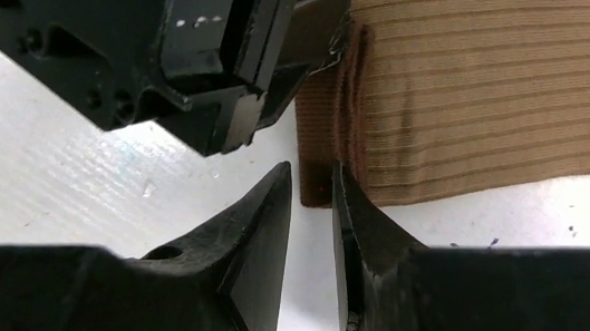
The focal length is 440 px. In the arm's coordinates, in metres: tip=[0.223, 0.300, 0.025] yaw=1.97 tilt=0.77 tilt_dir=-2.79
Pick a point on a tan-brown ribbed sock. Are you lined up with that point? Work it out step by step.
Tan-brown ribbed sock: at (489, 86)
Going straight down, the gripper lands at: (310, 165)
Offset right in the image ≈ 0.067 m
Offset up in the image ≈ 0.028 m
Image right, in the arm's axes = (cos(yaw), sin(yaw)) = (cos(1.97), sin(1.97)) = (-0.389, 0.921)
Image up, in the arm's axes = (-sin(yaw), cos(yaw)) = (-0.921, -0.389)
Move = offset right · image right + offset up · image up = 0.067 · (-0.389, 0.921) + 0.028 · (-0.921, -0.389) = (-0.052, 0.051) m
Target = tip + move = (0.223, 0.300) + (-0.052, 0.051) = (0.171, 0.351) m
Distance to move = √((-0.052)² + 0.051²) = 0.073 m
Lined up (within 0.02 m)? 0.073 ≥ 0.02, so no
